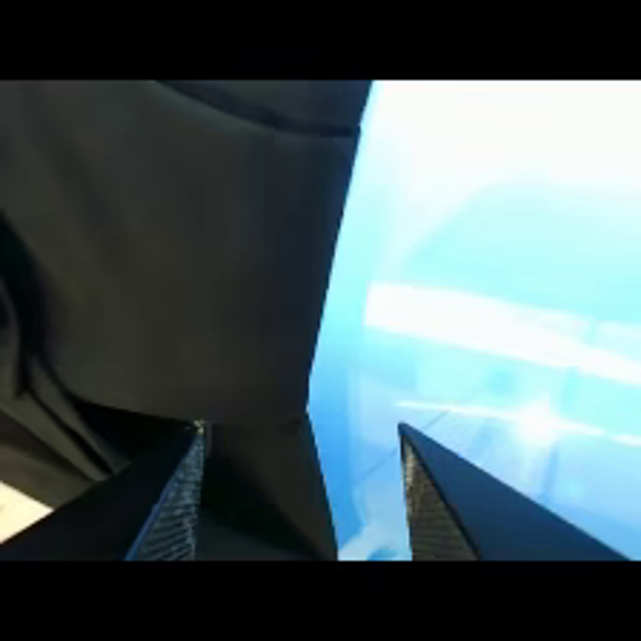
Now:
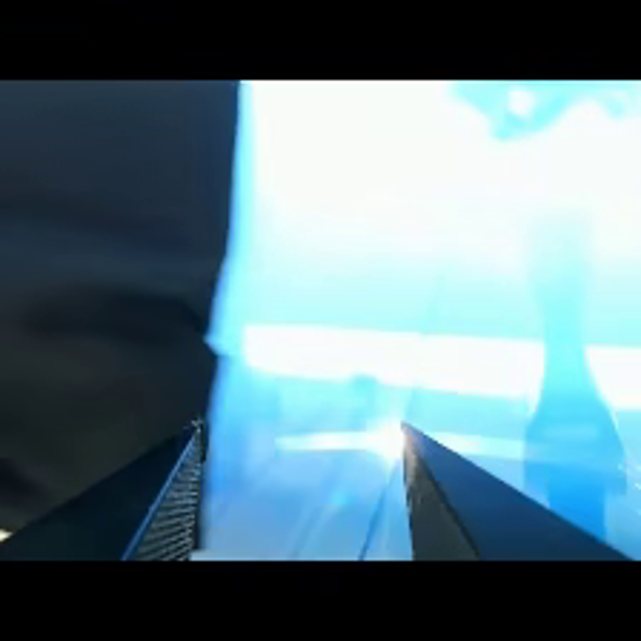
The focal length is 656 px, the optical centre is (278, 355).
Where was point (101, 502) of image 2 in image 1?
on the gripper
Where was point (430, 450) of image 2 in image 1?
on the gripper
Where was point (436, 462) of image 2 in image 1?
on the gripper
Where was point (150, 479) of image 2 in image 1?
on the gripper
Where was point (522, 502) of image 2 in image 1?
on the gripper
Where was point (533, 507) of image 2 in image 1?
on the gripper
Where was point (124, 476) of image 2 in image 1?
on the gripper
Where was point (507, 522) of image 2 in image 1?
on the gripper
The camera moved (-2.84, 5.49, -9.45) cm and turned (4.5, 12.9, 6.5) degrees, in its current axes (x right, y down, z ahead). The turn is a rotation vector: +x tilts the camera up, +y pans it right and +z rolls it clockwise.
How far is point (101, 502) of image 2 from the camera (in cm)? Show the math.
Same point in image 1: it moves with the camera, so can't triangulate
Estimated depth ≈ 11.9 cm
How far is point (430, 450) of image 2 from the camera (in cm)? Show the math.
Same point in image 1: it moves with the camera, so can't triangulate
Estimated depth ≈ 14.7 cm
